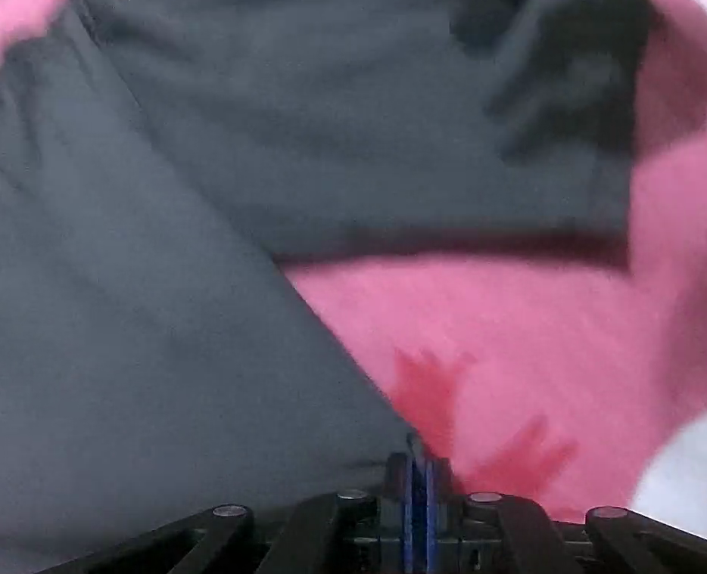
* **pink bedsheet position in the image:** (569, 333)
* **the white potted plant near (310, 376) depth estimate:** not in the image
